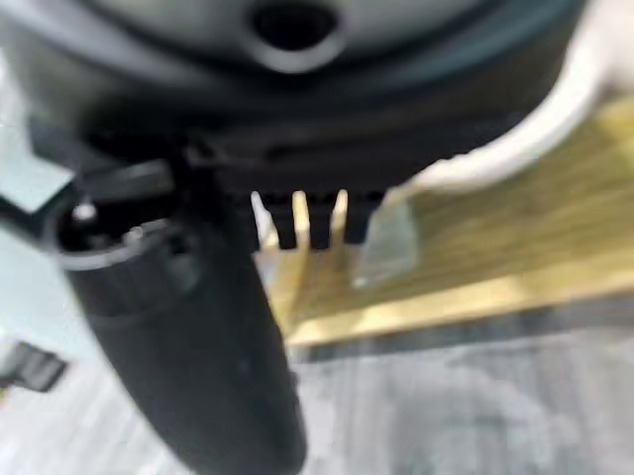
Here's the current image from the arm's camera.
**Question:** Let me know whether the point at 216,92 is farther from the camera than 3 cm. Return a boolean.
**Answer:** True

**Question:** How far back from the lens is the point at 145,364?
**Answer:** 7.4 cm.

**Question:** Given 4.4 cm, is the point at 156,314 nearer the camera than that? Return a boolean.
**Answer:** False

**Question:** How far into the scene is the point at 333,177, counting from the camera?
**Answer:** 7.0 cm.

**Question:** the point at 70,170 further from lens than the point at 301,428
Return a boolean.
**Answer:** False

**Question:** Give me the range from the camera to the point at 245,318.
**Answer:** 8.3 cm.

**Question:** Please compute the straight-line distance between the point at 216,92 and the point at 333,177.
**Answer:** 3.0 cm.

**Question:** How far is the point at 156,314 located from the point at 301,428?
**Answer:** 8.3 cm.

